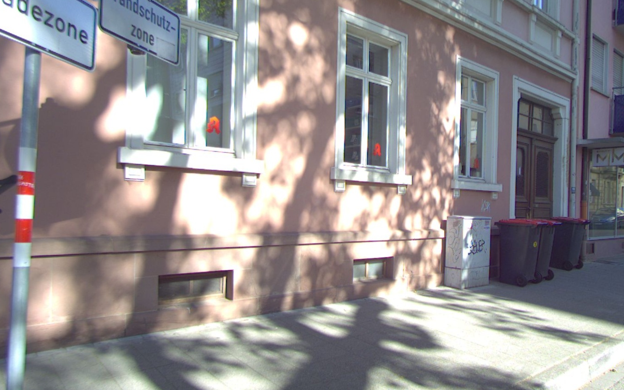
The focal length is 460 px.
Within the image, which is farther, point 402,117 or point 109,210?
point 402,117

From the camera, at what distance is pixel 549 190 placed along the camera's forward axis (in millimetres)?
9818

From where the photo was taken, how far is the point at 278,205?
17.3 feet

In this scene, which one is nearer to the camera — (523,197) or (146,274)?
(146,274)

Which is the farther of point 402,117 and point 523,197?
point 523,197

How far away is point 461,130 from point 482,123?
0.43 meters

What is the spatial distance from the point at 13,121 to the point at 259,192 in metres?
2.28

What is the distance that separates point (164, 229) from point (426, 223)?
3.96 meters

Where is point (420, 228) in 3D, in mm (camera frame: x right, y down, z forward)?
(1610, 485, 6645)

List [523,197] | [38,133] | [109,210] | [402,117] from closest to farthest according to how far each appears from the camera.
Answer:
[38,133], [109,210], [402,117], [523,197]

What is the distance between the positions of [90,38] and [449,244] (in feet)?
19.4

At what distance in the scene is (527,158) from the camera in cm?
925

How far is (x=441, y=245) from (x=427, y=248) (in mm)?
359

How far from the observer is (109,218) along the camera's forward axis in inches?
165

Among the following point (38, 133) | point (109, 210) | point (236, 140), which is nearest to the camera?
point (38, 133)

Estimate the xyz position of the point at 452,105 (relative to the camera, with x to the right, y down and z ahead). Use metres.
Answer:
(2.27, -1.39, 7.24)

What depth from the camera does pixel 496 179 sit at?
8069 millimetres

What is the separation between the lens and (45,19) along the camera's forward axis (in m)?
1.96

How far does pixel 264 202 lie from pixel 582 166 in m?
8.71

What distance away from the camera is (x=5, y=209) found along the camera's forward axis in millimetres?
3653

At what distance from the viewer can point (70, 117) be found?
13.1 ft

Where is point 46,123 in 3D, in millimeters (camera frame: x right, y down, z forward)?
(-2171, -562, 3906)

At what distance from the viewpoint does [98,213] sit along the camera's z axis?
412 centimetres
